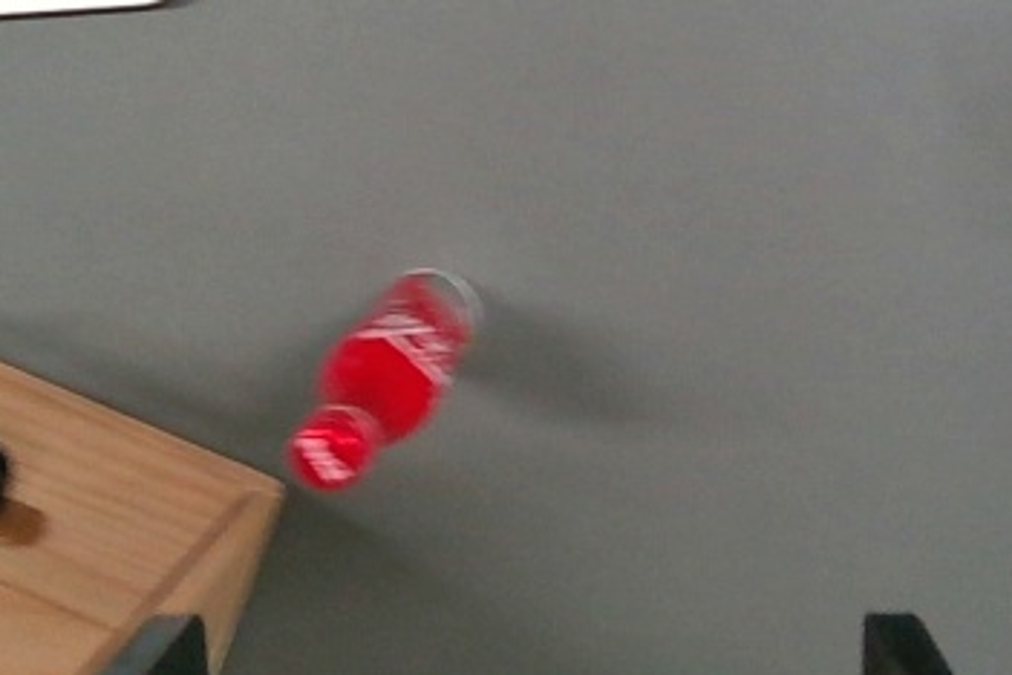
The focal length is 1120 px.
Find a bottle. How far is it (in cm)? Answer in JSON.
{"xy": [384, 382], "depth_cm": 47.2}
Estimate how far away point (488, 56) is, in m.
0.563
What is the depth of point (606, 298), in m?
0.590
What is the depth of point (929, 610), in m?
0.625
